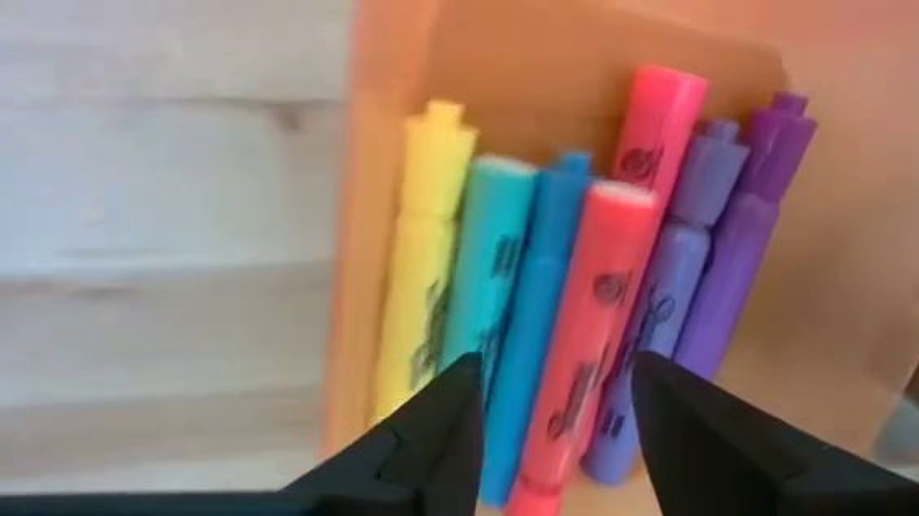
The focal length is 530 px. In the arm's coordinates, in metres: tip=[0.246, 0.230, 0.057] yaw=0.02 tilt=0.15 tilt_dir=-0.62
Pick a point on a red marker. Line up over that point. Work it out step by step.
Red marker: at (616, 222)
Spot straight below the gripper: (539, 291)
Offset right in the picture ≈ 0.017 m
Offset up in the picture ≈ 0.023 m
Picture right, in the arm's axes = (cos(yaw), sin(yaw)) = (cos(0.02), sin(0.02)) = (1.000, 0.020)
Picture up, in the arm's axes = (-sin(yaw), cos(yaw)) = (-0.020, 1.000)
Move = offset right × picture right + offset up × picture up = 0.017 × (1.000, 0.020) + 0.023 × (-0.020, 1.000) = (0.017, 0.023) m
Goal = tip + move = (0.246, 0.230) + (0.017, 0.023) = (0.263, 0.253) m
Length of the move = √(0.017² + 0.023²) = 0.029 m
Already lined up (within 0.02 m)? 0.029 ≥ 0.02, so no
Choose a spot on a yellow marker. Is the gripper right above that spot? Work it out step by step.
Yellow marker: at (440, 139)
Spot straight below the gripper: (539, 291)
Offset right in the picture ≈ -0.025 m
Offset up in the picture ≈ 0.041 m
Picture right, in the arm's axes = (cos(yaw), sin(yaw)) = (cos(0.02), sin(0.02)) = (1.000, 0.020)
Picture up, in the arm's axes = (-sin(yaw), cos(yaw)) = (-0.020, 1.000)
Move = offset right × picture right + offset up × picture up = -0.025 × (1.000, 0.020) + 0.041 × (-0.020, 1.000) = (-0.026, 0.041) m
Goal = tip + move = (0.246, 0.230) + (-0.026, 0.041) = (0.220, 0.271) m
Length of the move = √((-0.026)² + 0.041²) = 0.049 m
Lined up (within 0.02 m)? 0.049 ≥ 0.02, so no
